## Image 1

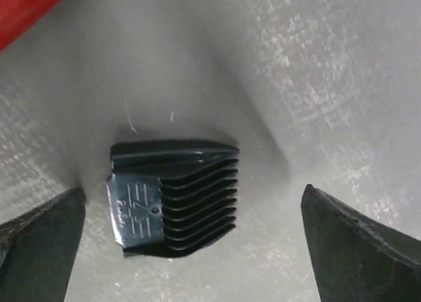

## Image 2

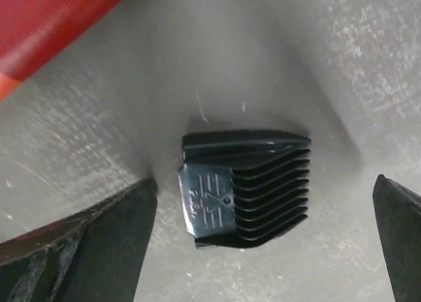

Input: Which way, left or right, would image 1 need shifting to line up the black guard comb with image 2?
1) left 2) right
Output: 2
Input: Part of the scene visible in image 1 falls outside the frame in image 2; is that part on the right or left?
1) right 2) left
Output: 1
